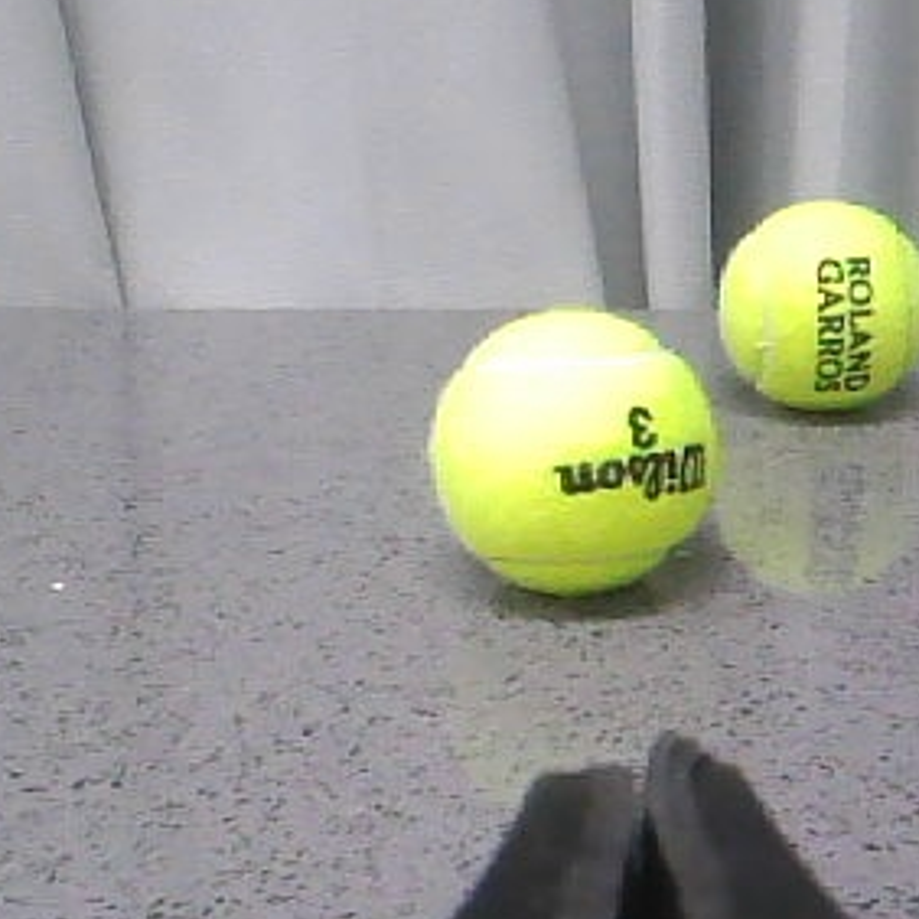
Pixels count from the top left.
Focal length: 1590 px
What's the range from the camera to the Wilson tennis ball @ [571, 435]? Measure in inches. 13.9
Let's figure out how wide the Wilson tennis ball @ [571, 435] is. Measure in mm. 65
